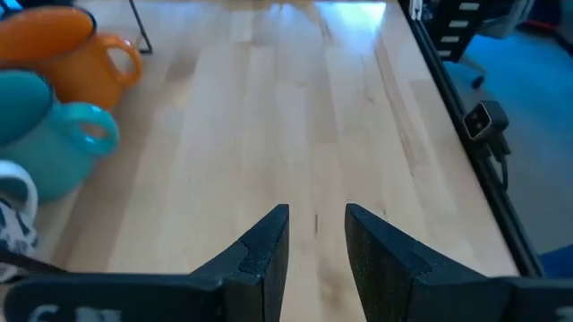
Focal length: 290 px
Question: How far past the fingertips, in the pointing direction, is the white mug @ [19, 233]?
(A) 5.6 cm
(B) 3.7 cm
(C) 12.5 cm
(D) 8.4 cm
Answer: C

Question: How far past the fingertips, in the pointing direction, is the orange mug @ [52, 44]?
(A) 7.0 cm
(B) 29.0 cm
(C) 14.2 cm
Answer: B

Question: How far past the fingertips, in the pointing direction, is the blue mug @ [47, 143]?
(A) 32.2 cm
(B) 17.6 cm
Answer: B

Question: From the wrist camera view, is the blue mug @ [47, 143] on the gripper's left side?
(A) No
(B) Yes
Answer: B

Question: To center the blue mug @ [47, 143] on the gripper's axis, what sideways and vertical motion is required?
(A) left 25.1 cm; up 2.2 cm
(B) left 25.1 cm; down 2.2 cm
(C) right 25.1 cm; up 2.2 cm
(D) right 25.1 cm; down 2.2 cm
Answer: B

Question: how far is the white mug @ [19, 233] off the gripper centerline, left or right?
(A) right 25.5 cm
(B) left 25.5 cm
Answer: B

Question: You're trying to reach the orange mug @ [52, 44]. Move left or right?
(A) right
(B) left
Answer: B

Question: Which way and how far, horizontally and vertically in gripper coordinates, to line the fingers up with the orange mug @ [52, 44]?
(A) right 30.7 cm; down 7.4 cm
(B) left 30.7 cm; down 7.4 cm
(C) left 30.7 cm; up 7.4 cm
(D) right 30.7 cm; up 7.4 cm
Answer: C

